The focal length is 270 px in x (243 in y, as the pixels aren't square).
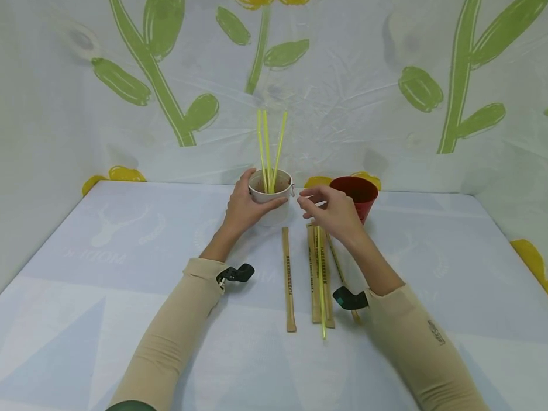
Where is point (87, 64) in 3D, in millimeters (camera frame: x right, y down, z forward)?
(-366, -308, 541)

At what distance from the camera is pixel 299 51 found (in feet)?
1.690

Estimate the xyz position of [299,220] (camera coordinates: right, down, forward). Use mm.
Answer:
(57, 39, 624)

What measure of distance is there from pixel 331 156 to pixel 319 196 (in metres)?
0.212

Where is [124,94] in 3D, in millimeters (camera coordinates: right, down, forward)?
(-313, -257, 577)

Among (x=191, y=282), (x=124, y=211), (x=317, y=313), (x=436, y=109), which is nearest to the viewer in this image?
(x=191, y=282)

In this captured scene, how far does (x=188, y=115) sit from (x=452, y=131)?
0.592 metres

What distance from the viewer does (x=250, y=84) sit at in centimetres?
55.8

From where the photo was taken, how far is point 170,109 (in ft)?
1.957

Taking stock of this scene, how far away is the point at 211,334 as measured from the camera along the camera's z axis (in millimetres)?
445

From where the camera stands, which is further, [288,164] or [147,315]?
[288,164]

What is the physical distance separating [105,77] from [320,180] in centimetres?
53.2

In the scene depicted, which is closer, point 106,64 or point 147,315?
point 147,315

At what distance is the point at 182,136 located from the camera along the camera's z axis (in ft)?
2.091

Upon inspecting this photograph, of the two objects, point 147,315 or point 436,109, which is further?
point 436,109

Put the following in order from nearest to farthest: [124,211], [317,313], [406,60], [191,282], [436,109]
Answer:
[191,282] → [317,313] → [406,60] → [436,109] → [124,211]

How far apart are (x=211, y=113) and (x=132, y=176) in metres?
0.301

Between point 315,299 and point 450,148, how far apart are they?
19.75 inches

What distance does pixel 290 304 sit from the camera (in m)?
0.486

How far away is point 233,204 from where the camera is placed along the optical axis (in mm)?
544

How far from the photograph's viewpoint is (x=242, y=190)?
546 mm

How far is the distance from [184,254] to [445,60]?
0.665m

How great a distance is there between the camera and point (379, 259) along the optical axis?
40.1cm
